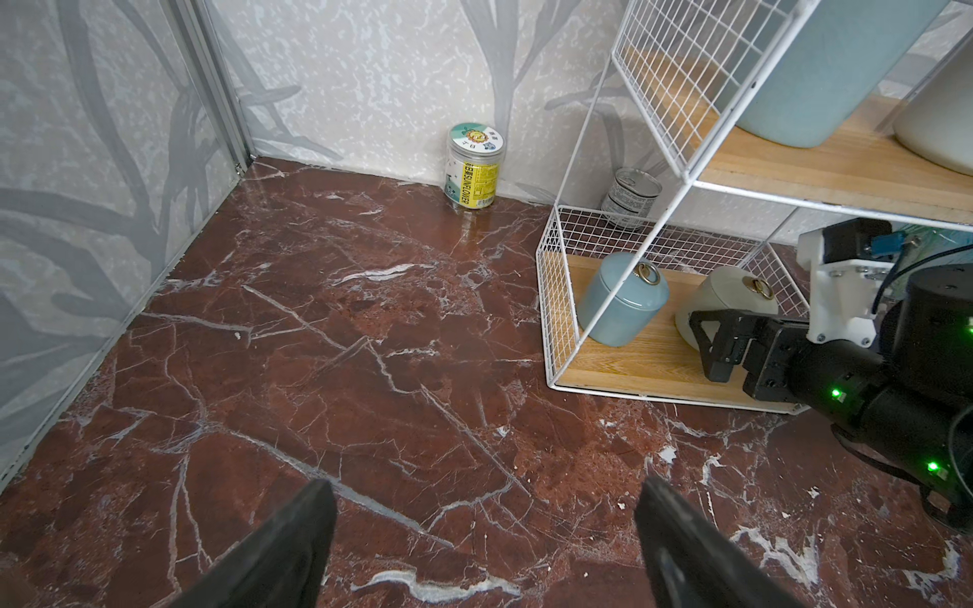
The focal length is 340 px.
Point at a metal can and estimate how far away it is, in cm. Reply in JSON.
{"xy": [474, 153], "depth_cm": 46.0}
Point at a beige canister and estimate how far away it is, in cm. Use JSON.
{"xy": [731, 288], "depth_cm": 37.1}
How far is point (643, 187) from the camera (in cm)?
53.6
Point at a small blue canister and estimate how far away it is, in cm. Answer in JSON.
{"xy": [640, 298], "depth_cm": 34.3}
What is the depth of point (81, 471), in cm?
26.0
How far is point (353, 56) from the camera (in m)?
0.448
